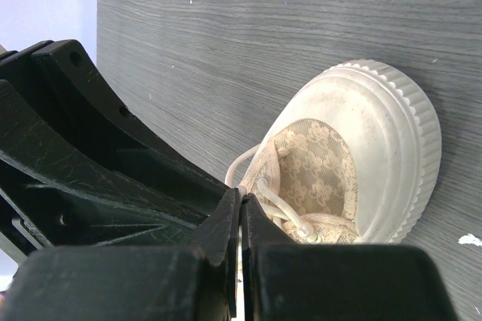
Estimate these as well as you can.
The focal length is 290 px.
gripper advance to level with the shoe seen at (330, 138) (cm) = 2.2
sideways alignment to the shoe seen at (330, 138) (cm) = right: 4.5
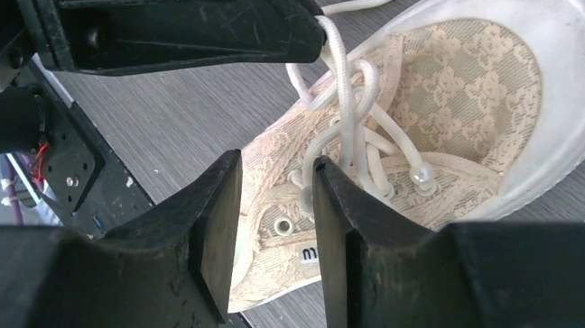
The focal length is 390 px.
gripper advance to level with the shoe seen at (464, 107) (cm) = 2.3
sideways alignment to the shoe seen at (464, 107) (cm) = right: 7.8
